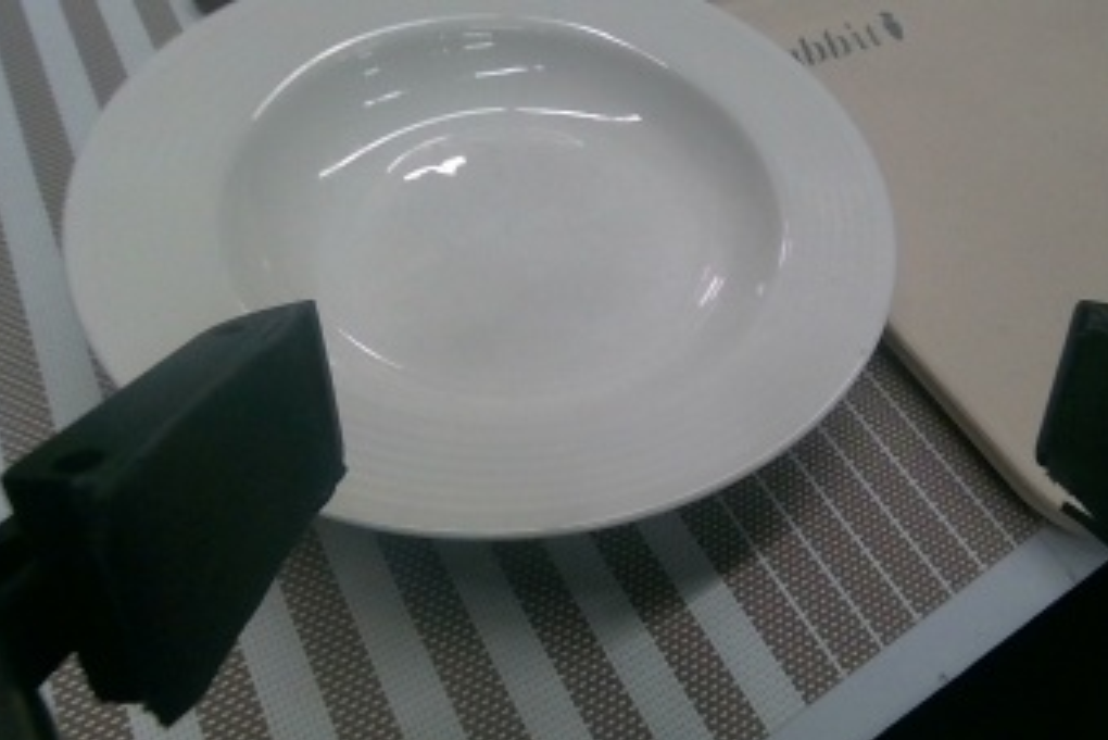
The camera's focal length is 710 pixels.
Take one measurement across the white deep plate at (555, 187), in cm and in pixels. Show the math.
Physical size: about 19.9 cm
Edges: (70, 268), (891, 268)
Apparent size = 891 - 70 = 821 px
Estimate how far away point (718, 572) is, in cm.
17.2
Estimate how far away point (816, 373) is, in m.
0.168
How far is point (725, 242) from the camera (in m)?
0.213
